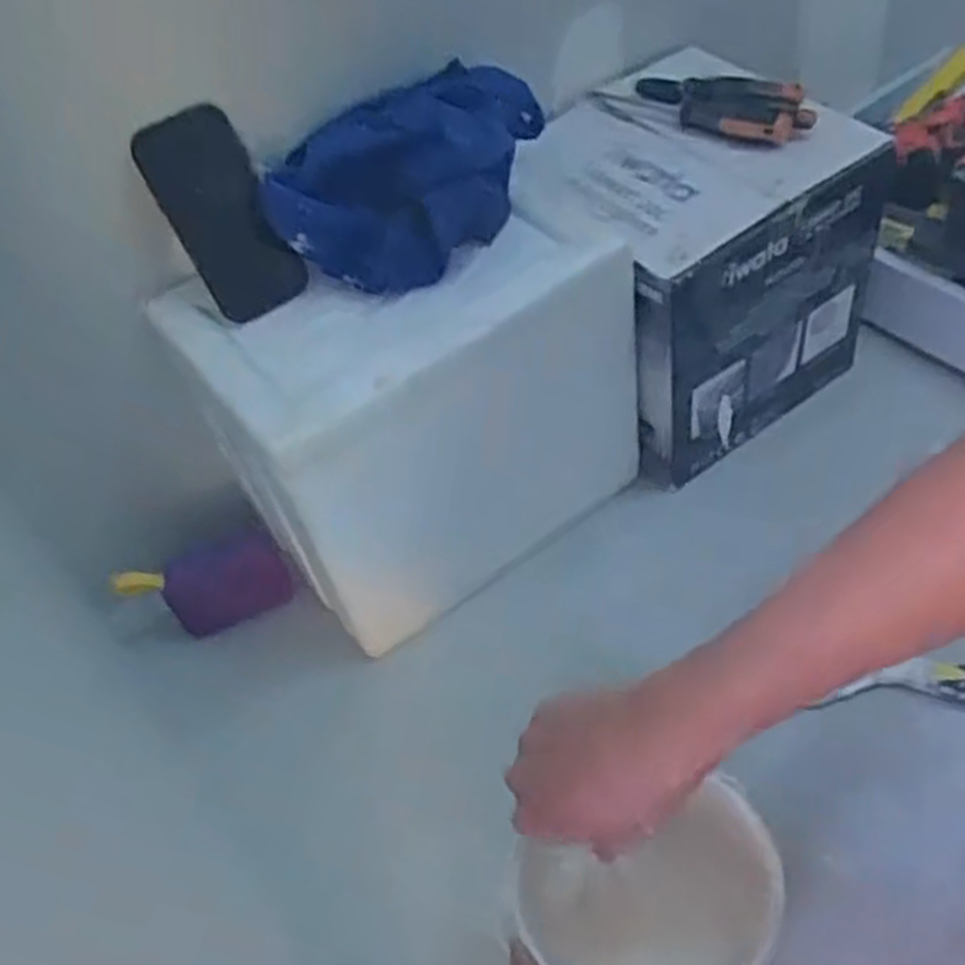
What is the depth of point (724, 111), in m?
0.92
